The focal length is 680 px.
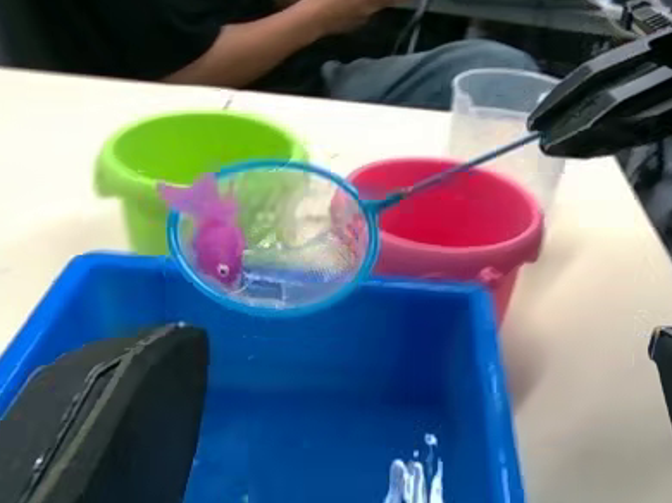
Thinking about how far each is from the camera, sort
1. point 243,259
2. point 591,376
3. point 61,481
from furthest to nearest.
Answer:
point 591,376, point 243,259, point 61,481

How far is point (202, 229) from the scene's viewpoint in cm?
24.5

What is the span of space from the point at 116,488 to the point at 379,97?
36.46 inches

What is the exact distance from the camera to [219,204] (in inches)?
9.65

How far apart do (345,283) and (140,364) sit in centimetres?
16.4

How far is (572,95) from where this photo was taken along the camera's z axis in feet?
0.88

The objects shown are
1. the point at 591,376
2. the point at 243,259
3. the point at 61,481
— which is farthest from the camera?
the point at 591,376

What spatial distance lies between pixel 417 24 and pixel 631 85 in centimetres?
92.0

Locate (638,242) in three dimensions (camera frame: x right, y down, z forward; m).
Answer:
(0.235, -0.008, 0.505)

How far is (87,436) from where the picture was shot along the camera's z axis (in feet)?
0.21

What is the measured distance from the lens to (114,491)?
6.4cm

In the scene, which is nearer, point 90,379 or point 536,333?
point 90,379

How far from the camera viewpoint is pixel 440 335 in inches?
11.76

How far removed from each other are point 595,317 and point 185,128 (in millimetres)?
280

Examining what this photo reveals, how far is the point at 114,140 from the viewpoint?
386 millimetres

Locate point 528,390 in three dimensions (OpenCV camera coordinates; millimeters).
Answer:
(104, 75, 354)

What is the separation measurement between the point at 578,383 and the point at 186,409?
12.47 inches

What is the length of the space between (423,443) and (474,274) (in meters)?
0.08

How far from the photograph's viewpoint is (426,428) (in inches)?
12.35

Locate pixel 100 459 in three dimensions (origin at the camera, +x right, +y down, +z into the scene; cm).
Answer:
(-2.1, 1.9, 6.2)

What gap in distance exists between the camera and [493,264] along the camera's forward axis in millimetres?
308

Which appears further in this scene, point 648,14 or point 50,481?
point 648,14

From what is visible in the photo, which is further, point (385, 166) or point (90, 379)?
point (385, 166)
